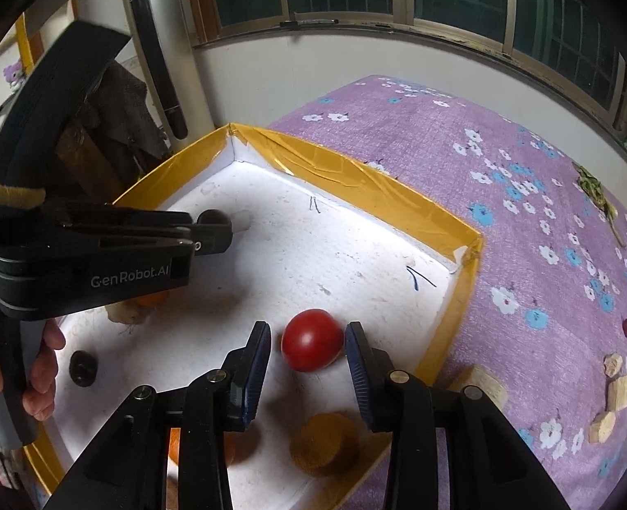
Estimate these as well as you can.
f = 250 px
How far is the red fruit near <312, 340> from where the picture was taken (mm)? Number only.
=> 102
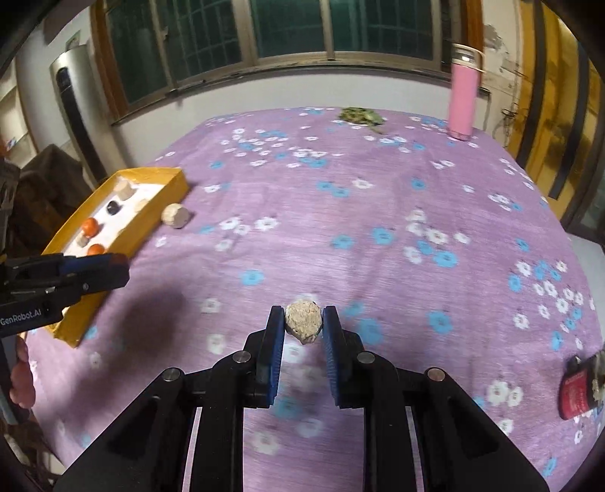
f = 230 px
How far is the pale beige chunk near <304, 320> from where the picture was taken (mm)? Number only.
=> 117
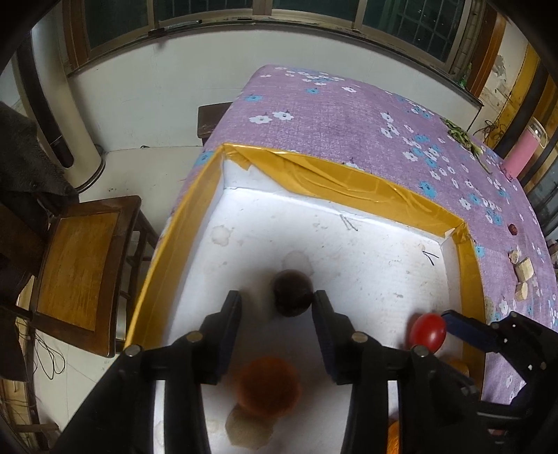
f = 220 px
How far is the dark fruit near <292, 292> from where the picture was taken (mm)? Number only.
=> 116
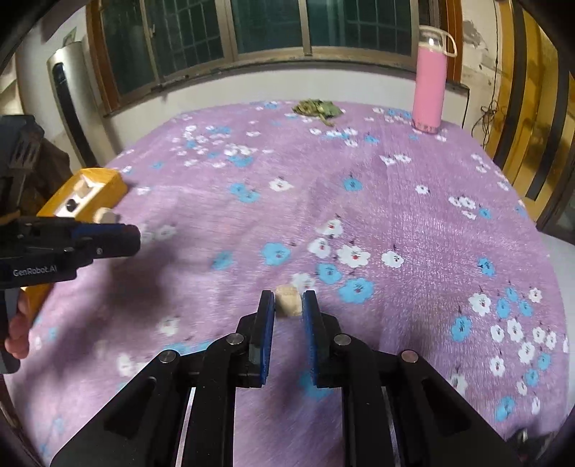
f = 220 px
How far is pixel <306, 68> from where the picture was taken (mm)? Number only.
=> 895
